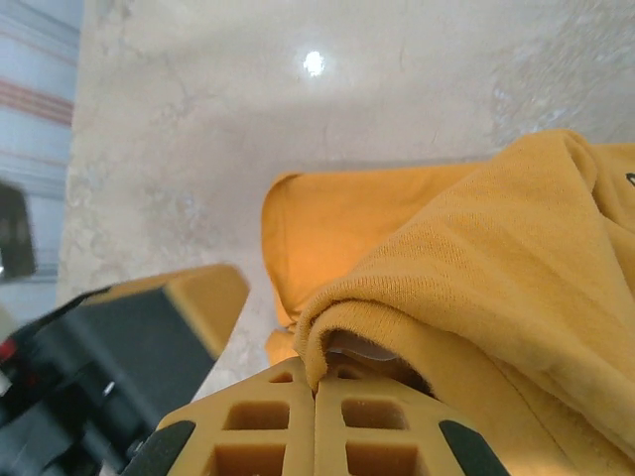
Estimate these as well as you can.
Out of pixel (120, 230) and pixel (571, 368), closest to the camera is pixel (571, 368).
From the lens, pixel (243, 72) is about 14.0 in away.
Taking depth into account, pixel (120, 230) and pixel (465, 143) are 14.2 in apart.
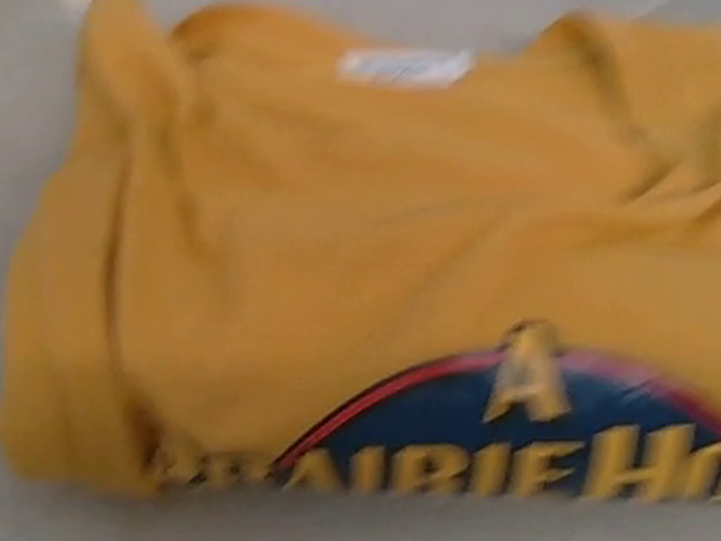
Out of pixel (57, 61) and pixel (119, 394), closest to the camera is pixel (119, 394).
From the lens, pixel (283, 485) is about 8.2 in away.
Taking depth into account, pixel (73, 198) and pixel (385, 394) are 4.4 in apart.
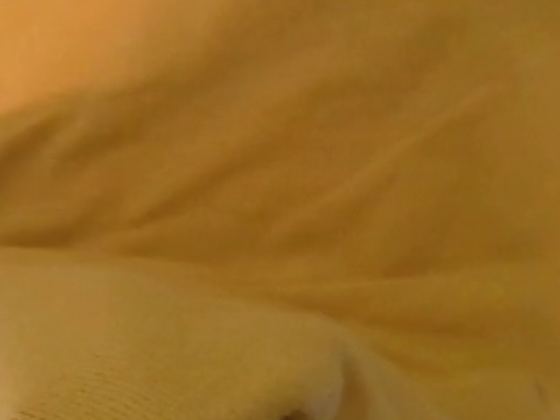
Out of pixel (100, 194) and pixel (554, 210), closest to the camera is pixel (554, 210).
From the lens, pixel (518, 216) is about 8.6 in away.
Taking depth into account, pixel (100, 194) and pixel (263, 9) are 3.2 in apart.
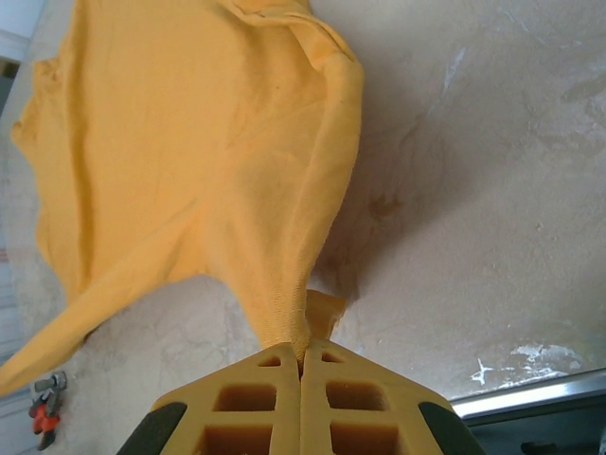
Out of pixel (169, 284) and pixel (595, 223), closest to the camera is pixel (595, 223).
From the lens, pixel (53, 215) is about 22.5 in away.
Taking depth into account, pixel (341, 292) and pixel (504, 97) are 6.1 in apart.
